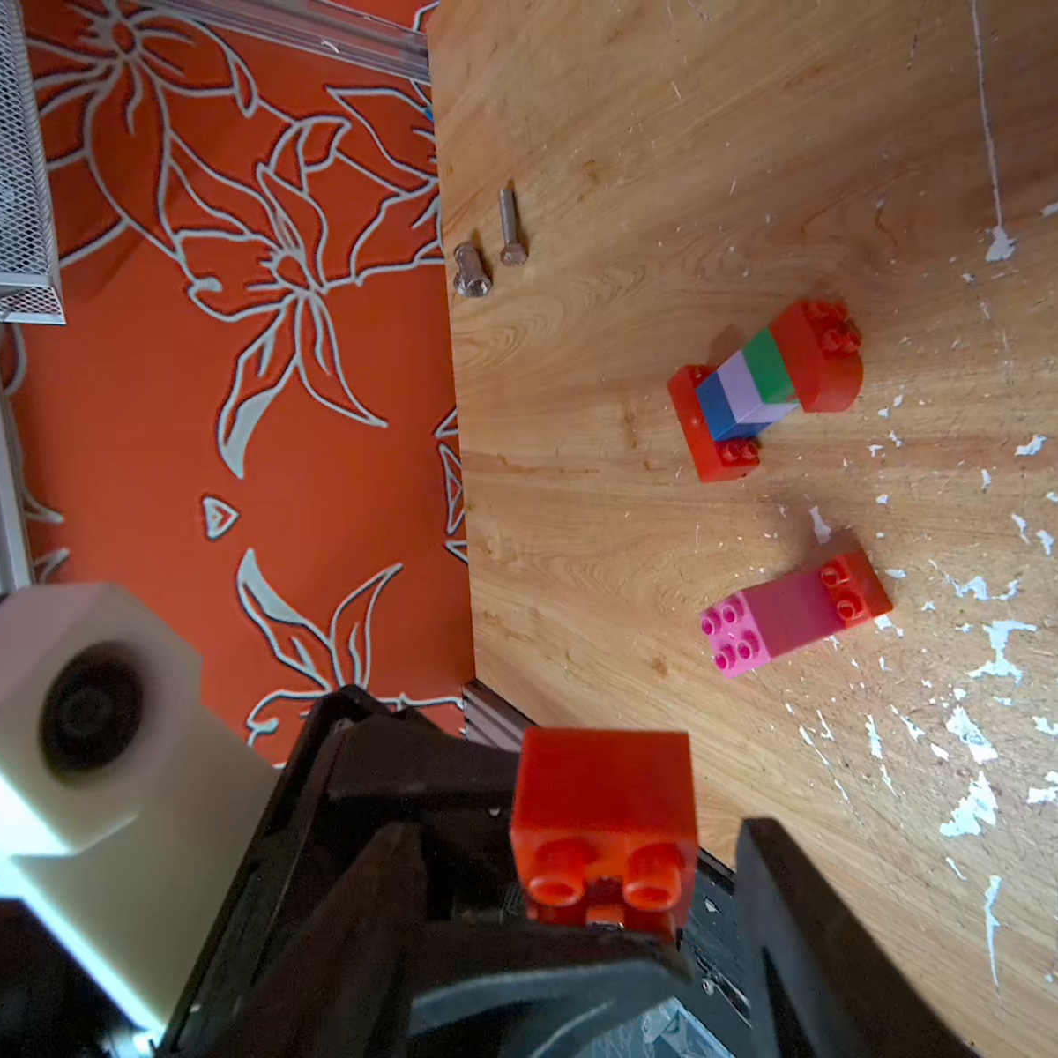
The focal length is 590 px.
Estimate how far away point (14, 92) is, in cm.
46.1
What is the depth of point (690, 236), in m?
0.378
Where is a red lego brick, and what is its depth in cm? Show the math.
Position in the image: (816, 336)
Opposite edges: (802, 300), (846, 409)
Size in the image = √((846 − 802)² + (409 − 300)²) = 118 px
Actual size ≈ 5.4 cm
Depth = focal length × actual size / size in the image = 590 × 5.4 / 118 = 27.0 cm
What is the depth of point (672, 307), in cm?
39.8
